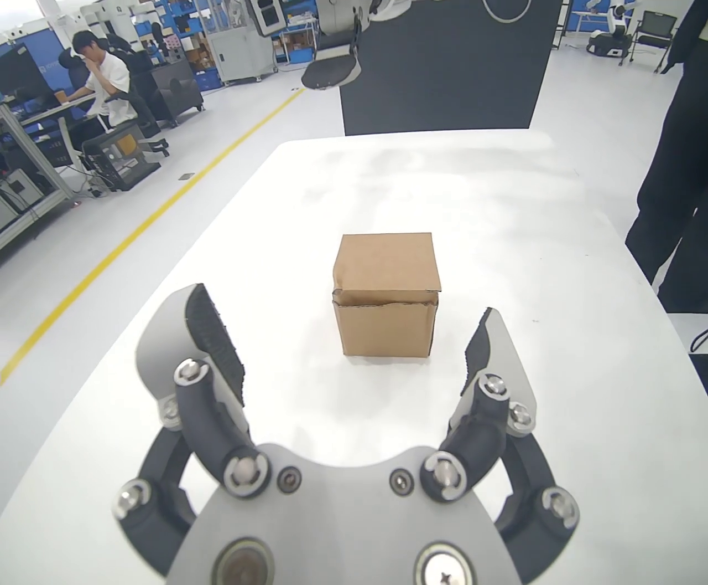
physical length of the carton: 11.1cm
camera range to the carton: 21.7cm
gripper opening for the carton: 7.6cm
